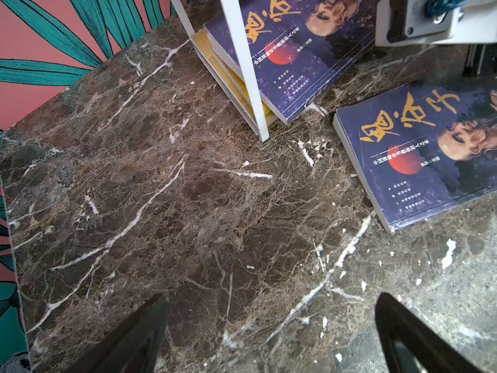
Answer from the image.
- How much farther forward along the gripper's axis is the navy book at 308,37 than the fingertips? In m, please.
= 0.248
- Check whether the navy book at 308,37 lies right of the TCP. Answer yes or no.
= yes
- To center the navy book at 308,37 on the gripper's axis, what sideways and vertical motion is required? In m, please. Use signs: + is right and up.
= [0.047, 0.121]
